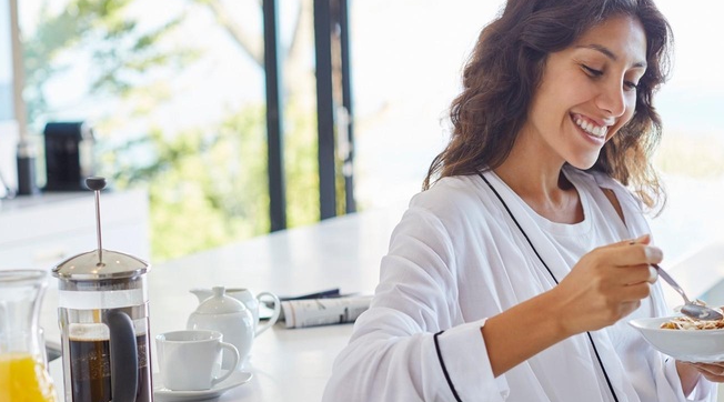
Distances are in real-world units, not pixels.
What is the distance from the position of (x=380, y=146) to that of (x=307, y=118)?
127 centimetres

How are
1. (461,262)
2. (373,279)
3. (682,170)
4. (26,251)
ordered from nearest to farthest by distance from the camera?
1. (461,262)
2. (373,279)
3. (26,251)
4. (682,170)

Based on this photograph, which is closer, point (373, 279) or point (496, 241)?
point (496, 241)

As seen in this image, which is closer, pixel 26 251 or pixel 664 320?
pixel 664 320

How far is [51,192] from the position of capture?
4.00 meters

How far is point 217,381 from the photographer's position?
1362 millimetres

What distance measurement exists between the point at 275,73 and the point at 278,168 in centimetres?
46

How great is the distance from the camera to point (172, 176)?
782cm

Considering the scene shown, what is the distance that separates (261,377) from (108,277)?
0.39 meters

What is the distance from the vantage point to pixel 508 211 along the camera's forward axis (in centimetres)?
146

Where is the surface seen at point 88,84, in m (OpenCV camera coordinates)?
(-1.98, -0.84, 7.39)

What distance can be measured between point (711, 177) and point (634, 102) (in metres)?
11.3

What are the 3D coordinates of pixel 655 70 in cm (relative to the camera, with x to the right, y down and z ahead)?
(48, -21, 166)

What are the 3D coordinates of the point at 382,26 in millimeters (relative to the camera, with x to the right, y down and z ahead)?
(148, -1260, 7322)

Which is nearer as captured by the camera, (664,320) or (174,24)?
(664,320)

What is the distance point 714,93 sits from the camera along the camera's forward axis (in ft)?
66.9

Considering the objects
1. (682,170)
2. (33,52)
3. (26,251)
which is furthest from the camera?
(682,170)

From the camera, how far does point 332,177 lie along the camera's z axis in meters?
5.06

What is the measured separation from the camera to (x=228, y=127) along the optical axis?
780cm

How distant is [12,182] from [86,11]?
3468 mm

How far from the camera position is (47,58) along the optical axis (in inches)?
282

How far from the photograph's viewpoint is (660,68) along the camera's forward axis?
1660mm

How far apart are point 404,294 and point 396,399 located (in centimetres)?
14
